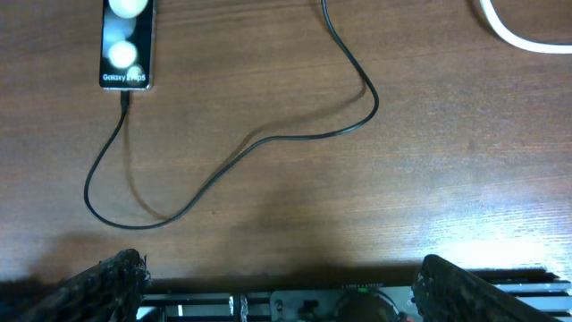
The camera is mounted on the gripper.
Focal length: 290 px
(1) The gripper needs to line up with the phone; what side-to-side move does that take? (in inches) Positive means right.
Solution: -7.8
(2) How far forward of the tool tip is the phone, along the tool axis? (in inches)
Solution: 12.9
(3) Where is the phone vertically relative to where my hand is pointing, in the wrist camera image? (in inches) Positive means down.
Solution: -2.9
